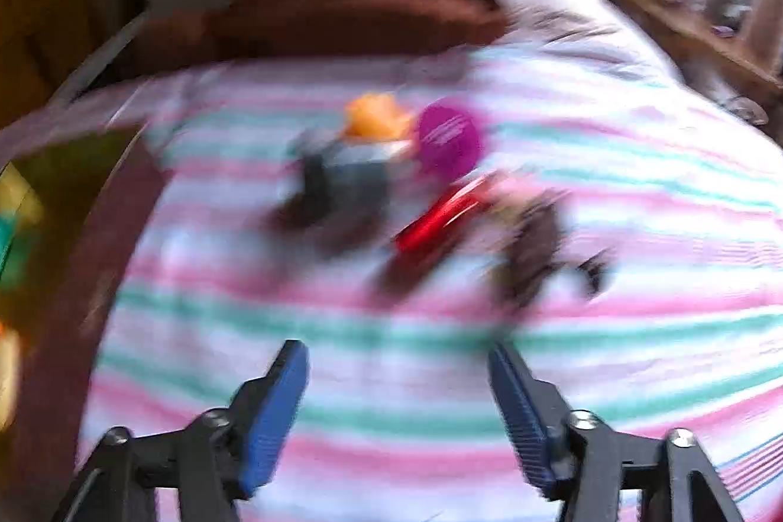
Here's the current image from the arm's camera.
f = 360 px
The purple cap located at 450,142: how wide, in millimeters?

46 millimetres

